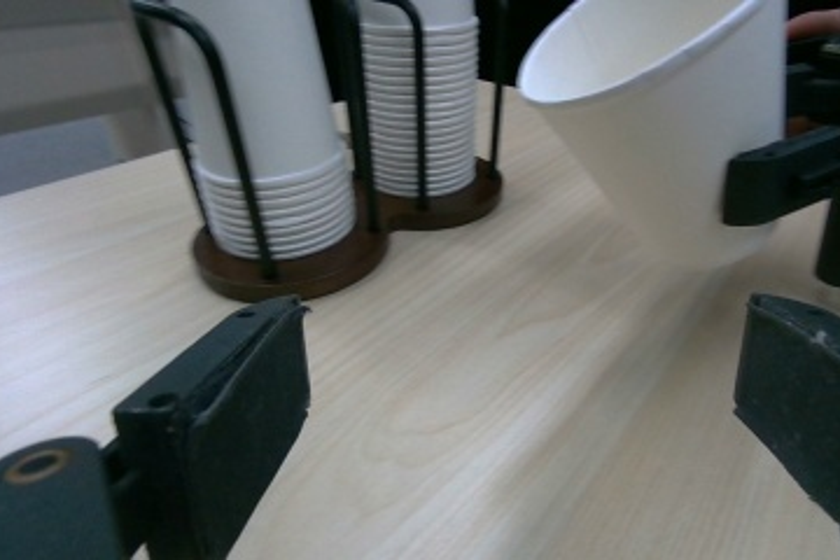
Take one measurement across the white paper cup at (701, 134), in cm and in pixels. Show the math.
Real span ≈ 7.0 cm
Endpoints: (558, 134), (780, 134)
Apparent span = 780 − 558 = 222 px
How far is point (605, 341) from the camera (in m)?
0.24
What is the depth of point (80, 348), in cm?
21.8
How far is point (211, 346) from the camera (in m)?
0.07
